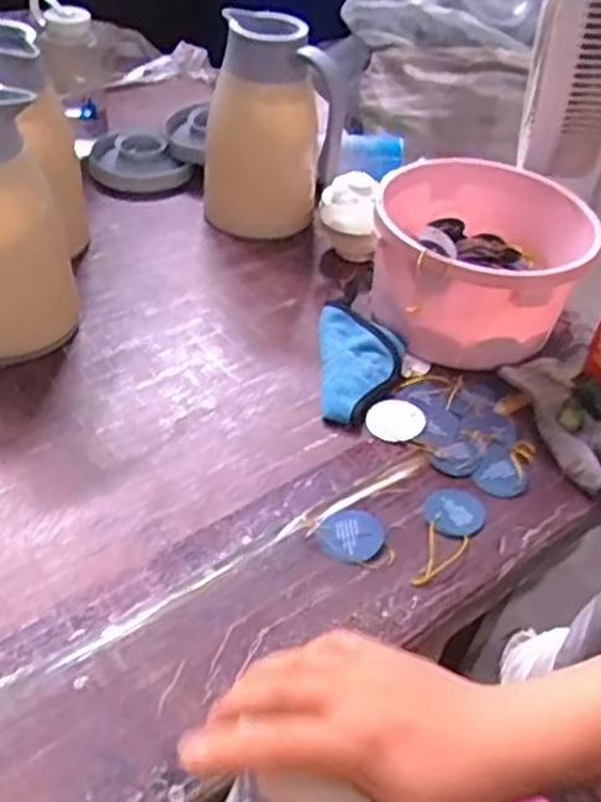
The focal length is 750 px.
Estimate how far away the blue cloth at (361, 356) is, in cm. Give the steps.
Edge pixels: (341, 302), (341, 426)
True span ≈ 12.7 cm
Span in the image = 426 − 302 = 124 px
Distance = focal length × true span ÷ span in the image = 750 × 12.7 ÷ 124 = 76.8 cm
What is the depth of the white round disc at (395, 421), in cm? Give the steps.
Edge pixels: (364, 421), (426, 421)
True span ≈ 5.9 cm
Span in the image = 426 − 364 = 62 px
Distance = focal length × true span ÷ span in the image = 750 × 5.9 ÷ 62 = 71.4 cm
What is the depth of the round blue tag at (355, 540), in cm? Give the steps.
Edge pixels: (315, 536), (386, 536)
True span ≈ 5.9 cm
Span in the image = 386 − 315 = 71 px
Distance = focal length × true span ÷ span in the image = 750 × 5.9 ÷ 71 = 62.3 cm
